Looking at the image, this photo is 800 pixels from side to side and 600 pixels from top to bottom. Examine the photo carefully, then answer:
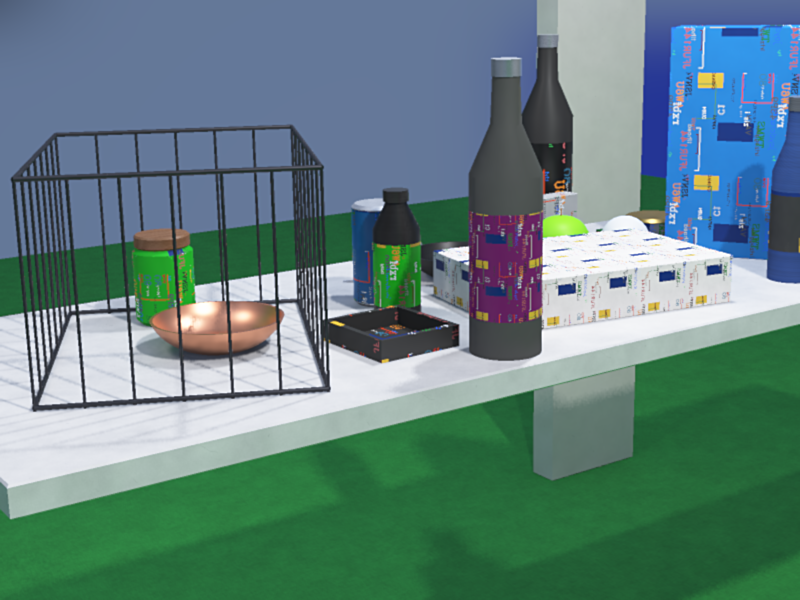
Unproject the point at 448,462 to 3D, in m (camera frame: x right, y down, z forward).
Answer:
(0.121, 0.405, 3.145)

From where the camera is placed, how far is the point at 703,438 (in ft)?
10.754

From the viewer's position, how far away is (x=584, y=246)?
61.13 inches

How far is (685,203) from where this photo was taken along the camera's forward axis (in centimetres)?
175.1

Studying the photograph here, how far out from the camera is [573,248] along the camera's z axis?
1542 mm

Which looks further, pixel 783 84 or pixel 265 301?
pixel 783 84

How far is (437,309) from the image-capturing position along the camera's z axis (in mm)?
1493

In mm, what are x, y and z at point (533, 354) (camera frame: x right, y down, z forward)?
(137, 56, 1293)

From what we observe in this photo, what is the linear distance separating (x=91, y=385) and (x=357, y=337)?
0.273 metres

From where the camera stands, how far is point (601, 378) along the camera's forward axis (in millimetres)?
3038

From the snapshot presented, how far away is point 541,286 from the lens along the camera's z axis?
1.290 m

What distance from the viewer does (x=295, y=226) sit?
151.1 cm

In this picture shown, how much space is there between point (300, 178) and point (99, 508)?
5.673 feet

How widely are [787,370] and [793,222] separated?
238.8 centimetres

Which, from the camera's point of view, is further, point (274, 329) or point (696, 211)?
point (696, 211)

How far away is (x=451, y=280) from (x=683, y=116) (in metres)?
0.453

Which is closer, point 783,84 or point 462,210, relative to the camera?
point 783,84
